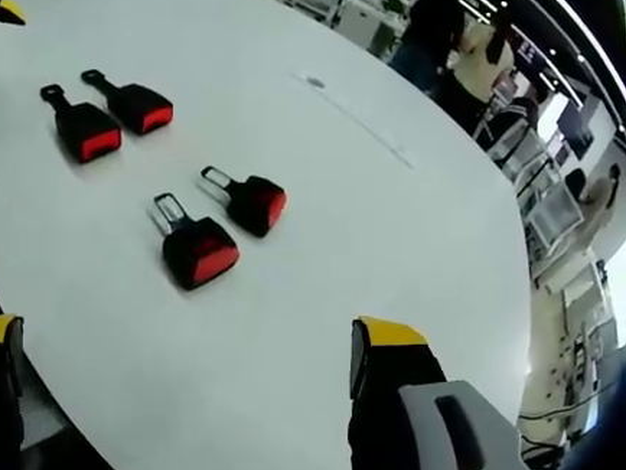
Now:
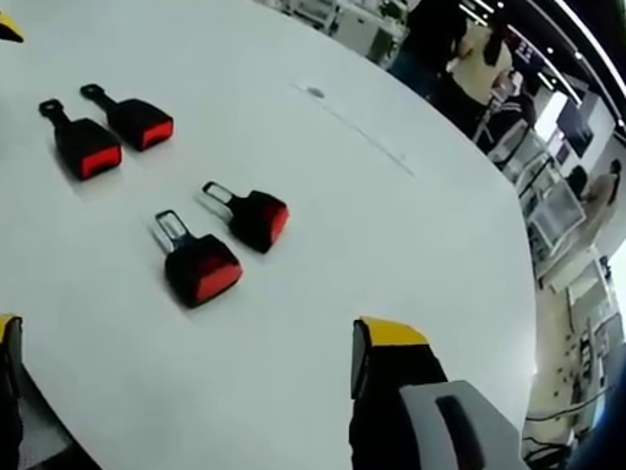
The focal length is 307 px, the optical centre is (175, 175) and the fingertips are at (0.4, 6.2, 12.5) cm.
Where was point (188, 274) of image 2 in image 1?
[185, 256]
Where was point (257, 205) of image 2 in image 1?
[255, 190]
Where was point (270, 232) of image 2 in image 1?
[268, 217]
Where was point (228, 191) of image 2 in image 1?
[226, 175]
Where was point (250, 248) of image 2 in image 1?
[247, 232]
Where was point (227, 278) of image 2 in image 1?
[224, 261]
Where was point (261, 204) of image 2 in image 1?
[259, 188]
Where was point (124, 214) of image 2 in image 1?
[123, 196]
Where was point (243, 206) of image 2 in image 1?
[240, 191]
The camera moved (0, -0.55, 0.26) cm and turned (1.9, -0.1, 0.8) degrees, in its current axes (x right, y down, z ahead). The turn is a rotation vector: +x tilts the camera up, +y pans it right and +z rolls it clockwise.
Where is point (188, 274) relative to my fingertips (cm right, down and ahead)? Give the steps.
Same point in image 1: (185, 256)
Lens distortion: small
Without the rotation = (185, 256) rotated by (-1.9, 0.1, -0.8) degrees = (187, 267)
Parallax in y = 267 - 274 = -7 px, too small to triangulate
Depth by eye ≈ 22.8 cm
Right of the camera ≈ 1.0 cm
Down from the camera ≈ 7.6 cm
From the fingertips = (right, down, depth) - fingertips = (1.0, 7.6, 22.8) - (0.4, 6.2, 12.5) = (0.6, 1.4, 10.3) cm
If I closed now, would that point be between the fingertips? no
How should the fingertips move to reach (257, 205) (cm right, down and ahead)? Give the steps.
Same point in image 1: (255, 190)
Lens distortion: small
Without the rotation = (255, 190) rotated by (-1.9, 0.1, -0.8) degrees = (256, 199)
Parallax in y = 199 - 205 = -6 px, too small to triangulate
Depth by eye ≈ 28.8 cm
Right of the camera ≈ 7.9 cm
Down from the camera ≈ 2.9 cm
From the fingertips = (right, down, depth) - fingertips = (7.9, 2.9, 28.8) - (0.4, 6.2, 12.5) = (7.5, -3.3, 16.3) cm
If I closed now, would that point be between the fingertips? no
